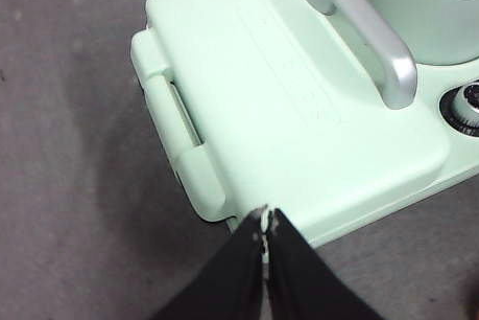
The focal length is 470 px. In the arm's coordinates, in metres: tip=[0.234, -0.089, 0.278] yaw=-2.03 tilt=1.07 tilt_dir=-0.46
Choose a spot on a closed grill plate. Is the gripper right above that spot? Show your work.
Closed grill plate: pixel (289, 84)
Going straight down, the gripper lands: below the image
Error right in the image ≈ 0.018 m
Error up in the image ≈ 0.196 m
Image right, in the arm's axes = (cos(yaw), sin(yaw)) = (cos(-2.03), sin(-2.03)) = (-0.443, -0.896)
Image up, in the arm's axes = (-sin(yaw), cos(yaw)) = (0.896, -0.443)
Move = error right × image right + error up × image up = 0.018 × (-0.443, -0.896) + 0.196 × (0.896, -0.443) = (0.168, -0.103) m
Target = tip + move = (0.234, -0.089) + (0.168, -0.103) = (0.402, -0.192) m
Distance to move = √(0.168² + (-0.103)²) = 0.197 m
Lined up (within 0.02 m)? 0.197 ≥ 0.02, so no
